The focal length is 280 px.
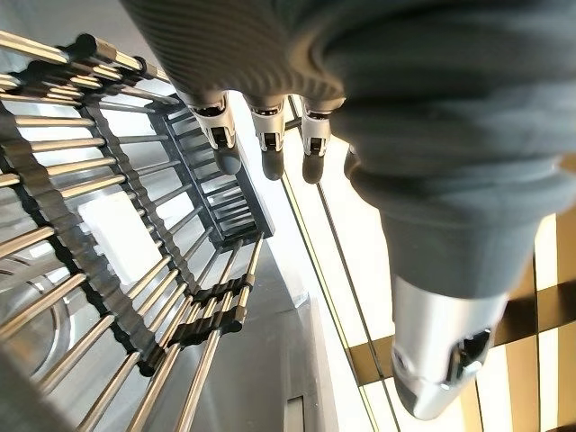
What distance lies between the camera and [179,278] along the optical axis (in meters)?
0.256

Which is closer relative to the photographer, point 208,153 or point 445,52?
point 445,52

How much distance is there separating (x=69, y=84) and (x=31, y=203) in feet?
0.247

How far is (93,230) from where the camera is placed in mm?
175

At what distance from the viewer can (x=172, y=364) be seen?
0.192 metres

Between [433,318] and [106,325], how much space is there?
17.9 cm

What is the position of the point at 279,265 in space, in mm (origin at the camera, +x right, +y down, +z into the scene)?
(-21, 49, 404)

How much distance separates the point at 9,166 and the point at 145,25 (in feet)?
0.435

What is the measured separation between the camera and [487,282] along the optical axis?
0.197 ft

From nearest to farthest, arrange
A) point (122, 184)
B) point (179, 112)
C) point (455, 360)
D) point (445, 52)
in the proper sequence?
point (445, 52), point (455, 360), point (122, 184), point (179, 112)

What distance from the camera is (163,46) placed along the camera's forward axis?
0.249ft

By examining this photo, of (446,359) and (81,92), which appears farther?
(81,92)

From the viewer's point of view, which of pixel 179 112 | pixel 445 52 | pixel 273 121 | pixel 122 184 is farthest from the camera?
pixel 179 112

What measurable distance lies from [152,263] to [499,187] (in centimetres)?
21.5

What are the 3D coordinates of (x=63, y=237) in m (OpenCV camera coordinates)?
(-0.129, 0.003, 0.158)

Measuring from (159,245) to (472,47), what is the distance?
246mm

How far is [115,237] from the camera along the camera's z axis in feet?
0.604

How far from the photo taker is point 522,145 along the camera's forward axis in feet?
0.154

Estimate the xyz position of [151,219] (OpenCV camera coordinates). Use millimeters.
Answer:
(-120, -11, 238)

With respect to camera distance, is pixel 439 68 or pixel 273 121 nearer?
pixel 439 68

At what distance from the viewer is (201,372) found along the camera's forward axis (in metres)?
0.173

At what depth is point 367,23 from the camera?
0.047 meters
